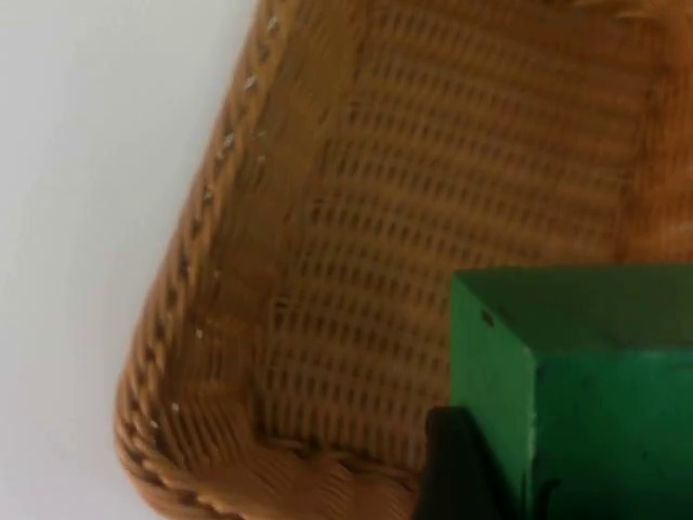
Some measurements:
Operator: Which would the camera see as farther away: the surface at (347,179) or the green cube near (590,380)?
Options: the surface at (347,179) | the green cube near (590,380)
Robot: the surface at (347,179)
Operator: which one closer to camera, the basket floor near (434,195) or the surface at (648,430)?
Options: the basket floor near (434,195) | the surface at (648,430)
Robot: the surface at (648,430)
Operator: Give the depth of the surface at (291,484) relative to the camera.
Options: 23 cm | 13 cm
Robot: 23 cm
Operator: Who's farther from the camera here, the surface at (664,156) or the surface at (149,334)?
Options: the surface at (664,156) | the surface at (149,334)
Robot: the surface at (664,156)
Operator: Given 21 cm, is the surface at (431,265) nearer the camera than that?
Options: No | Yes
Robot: No
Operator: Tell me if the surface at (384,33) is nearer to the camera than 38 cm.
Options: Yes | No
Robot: Yes
